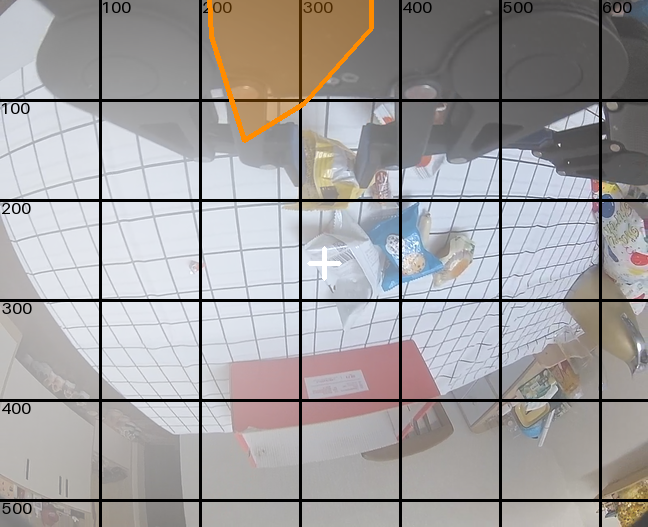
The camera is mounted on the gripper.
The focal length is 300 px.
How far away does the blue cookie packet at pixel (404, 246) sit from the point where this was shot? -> Approximately 27.7 cm.
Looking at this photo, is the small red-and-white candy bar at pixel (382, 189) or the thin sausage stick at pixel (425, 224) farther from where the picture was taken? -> Probably the thin sausage stick.
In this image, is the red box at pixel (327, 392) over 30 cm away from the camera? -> yes
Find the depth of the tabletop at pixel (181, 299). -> It's 29.7 cm away.
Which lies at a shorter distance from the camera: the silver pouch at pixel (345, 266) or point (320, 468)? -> The silver pouch at pixel (345, 266) is closer.
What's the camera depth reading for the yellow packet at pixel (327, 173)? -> That's 14.3 cm.
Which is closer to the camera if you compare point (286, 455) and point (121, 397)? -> Point (286, 455), I think.
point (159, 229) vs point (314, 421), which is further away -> Farther: point (314, 421)
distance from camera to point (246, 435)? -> 39.3 cm or so.
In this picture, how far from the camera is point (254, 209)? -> It's roughly 25.7 cm from the lens.
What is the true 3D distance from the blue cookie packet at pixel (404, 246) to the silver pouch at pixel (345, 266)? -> Just about 5.8 cm.
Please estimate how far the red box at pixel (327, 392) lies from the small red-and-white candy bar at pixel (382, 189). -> They're about 26.1 cm apart.
